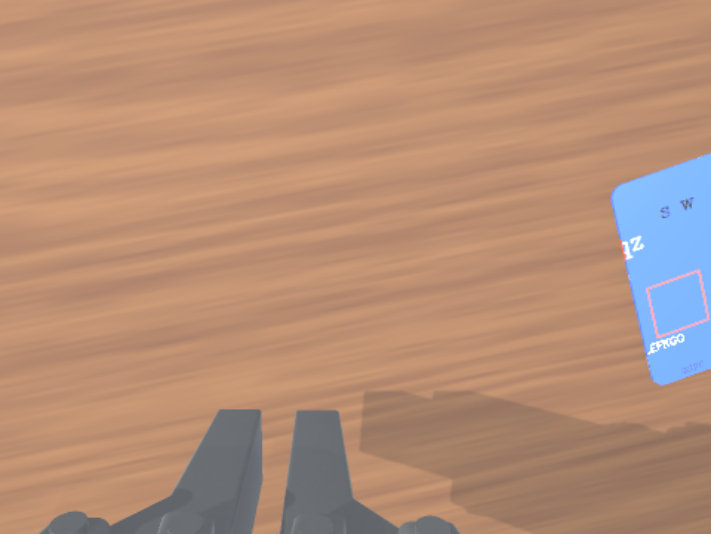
For this image, determine the depth of the spot at pixel (416,162).
A. 8.1 cm
B. 13.3 cm
B. 13.3 cm

depth from camera for the spot at pixel (49,405)
A. 13.2 cm
B. 56.5 cm
C. 34.8 cm
D. 21.4 cm
A. 13.2 cm

What distance is there between the spot at pixel (30,525) and the spot at pixel (701,58)?
A. 19.6 cm
B. 12.5 cm
C. 47.9 cm
D. 30.6 cm
A. 19.6 cm

Distance, the spot at pixel (587,435) to the spot at pixel (270,144)?
A. 11.0 cm
B. 18.8 cm
C. 32.1 cm
A. 11.0 cm

